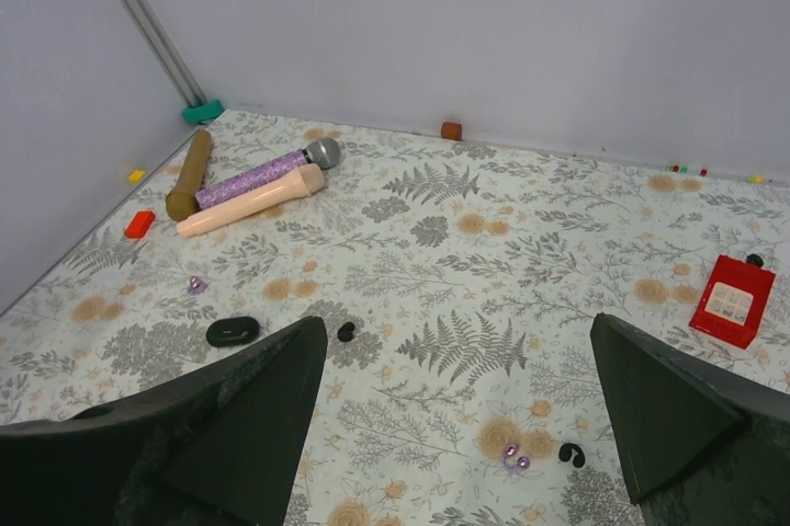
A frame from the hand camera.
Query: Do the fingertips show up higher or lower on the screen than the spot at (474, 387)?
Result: Higher.
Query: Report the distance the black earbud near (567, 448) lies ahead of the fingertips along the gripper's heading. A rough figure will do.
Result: About 3 inches.
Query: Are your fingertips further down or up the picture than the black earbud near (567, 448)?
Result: Up.
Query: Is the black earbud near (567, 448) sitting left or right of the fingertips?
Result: Right.
